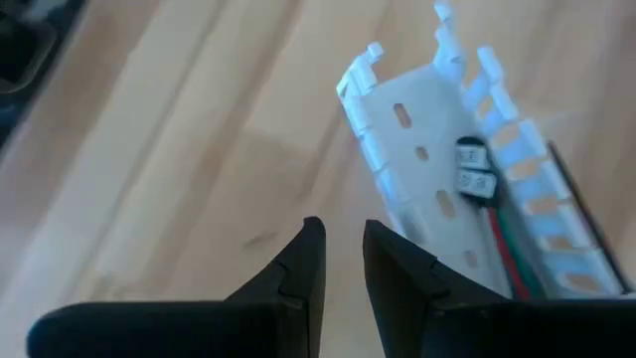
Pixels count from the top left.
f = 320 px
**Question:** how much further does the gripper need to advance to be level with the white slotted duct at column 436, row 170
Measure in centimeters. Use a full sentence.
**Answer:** Measured along the approach axis, the fingertips are short of the white slotted duct at column 436, row 170 by 2.8 cm.

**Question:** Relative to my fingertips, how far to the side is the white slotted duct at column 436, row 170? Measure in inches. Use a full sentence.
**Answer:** The lateral offset of the white slotted duct at column 436, row 170 from the gripper fingertips is 1.5 in to the right.

